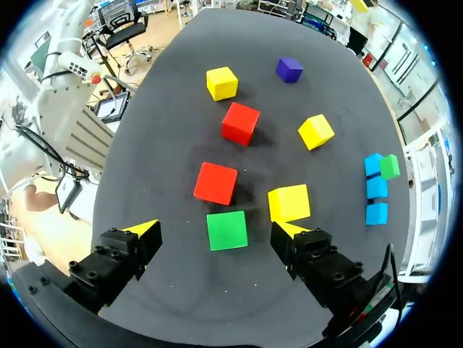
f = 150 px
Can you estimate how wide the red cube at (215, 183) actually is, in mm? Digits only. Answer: 30
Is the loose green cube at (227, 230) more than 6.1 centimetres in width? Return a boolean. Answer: false
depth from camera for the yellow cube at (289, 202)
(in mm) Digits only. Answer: 118
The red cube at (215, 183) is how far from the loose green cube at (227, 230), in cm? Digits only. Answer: 3.8
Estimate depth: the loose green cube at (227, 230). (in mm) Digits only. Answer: 111
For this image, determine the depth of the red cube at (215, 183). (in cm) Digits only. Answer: 12.1
